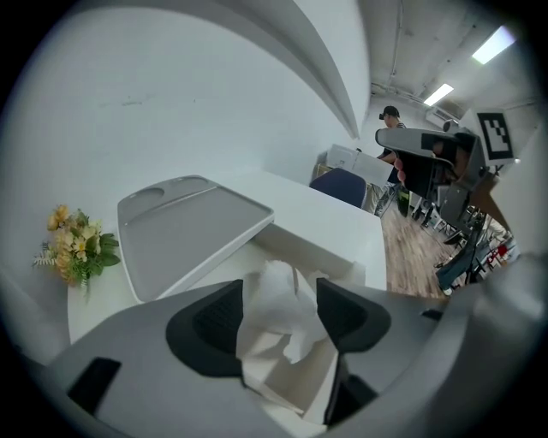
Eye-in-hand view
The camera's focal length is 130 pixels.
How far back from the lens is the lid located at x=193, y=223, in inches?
About 6.1 in.
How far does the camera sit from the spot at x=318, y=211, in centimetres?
It's about 37.7 cm away.
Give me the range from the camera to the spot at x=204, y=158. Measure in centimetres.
Somewhere near 38.5 cm.
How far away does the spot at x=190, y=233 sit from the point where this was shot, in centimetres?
14.1 cm.
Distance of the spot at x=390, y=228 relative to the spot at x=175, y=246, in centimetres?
approx 266.5 cm
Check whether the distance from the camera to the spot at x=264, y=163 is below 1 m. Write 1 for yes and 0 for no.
1
